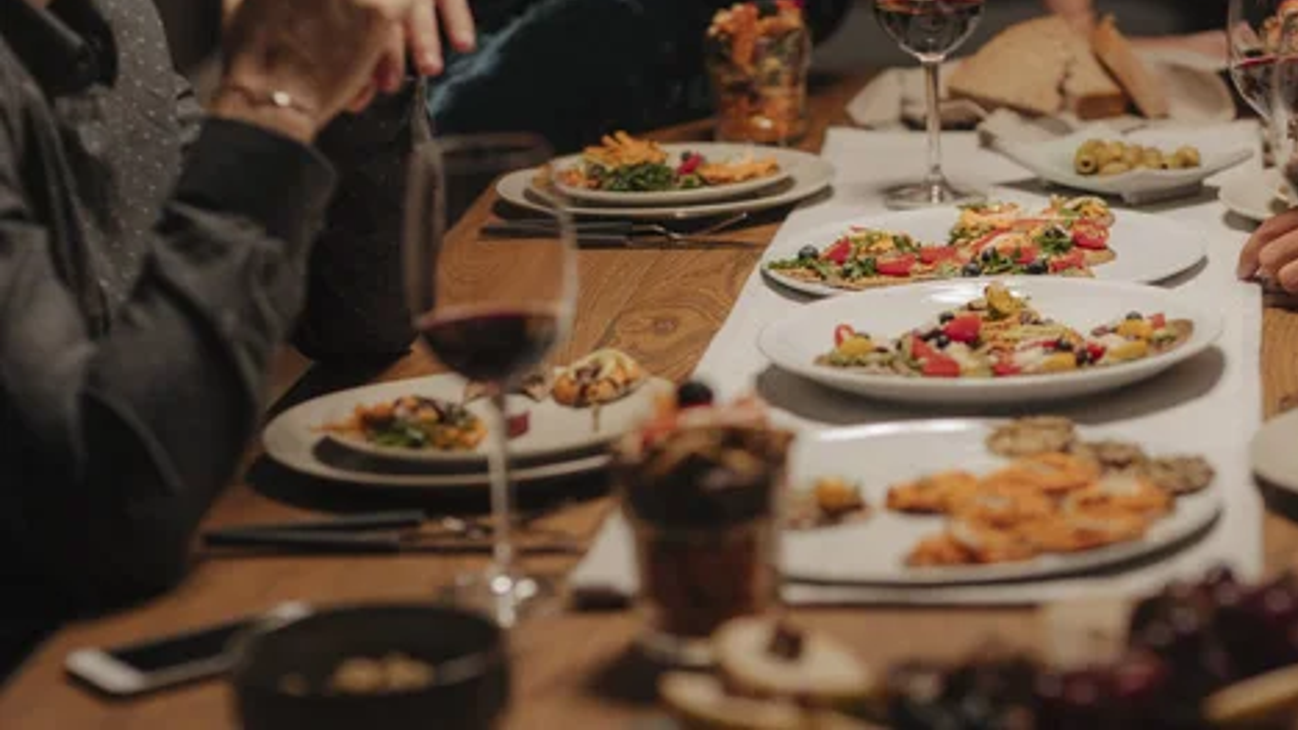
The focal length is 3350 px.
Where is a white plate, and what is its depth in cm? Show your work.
Pixel: (947, 295)
Edges: (758, 345), (1218, 328)
Apparent size = sqrt((1218 - 758)^2 + (345 - 328)^2) = 460 px
Real size: about 29.3 cm
Distance = focal length * real size / apparent size = 3350 * 29.3 / 460 = 213.4 cm
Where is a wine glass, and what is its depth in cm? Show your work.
Pixel: (489, 317)
Edges: (472, 140), (511, 623)
Apparent size = sqrt((511 - 472)^2 + (623 - 140)^2) = 485 px
Real size: about 24.5 cm
Distance = focal length * real size / apparent size = 3350 * 24.5 / 485 = 169.2 cm
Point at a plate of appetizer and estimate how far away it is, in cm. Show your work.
Pixel: (991, 340)
Edges: (758, 345), (1218, 334)
Apparent size = sqrt((1218 - 758)^2 + (345 - 334)^2) = 460 px
Real size: about 28.1 cm
Distance = focal length * real size / apparent size = 3350 * 28.1 / 460 = 204.6 cm
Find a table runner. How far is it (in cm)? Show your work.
Pixel: (1132, 412)
Edges: (700, 362), (1255, 401)
Apparent size = sqrt((1255 - 700)^2 + (401 - 362)^2) = 556 px
Real size: about 33.1 cm
Distance = focal length * real size / apparent size = 3350 * 33.1 / 556 = 199.4 cm
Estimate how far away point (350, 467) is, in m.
1.866
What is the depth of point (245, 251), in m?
1.812
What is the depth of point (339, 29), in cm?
193.2
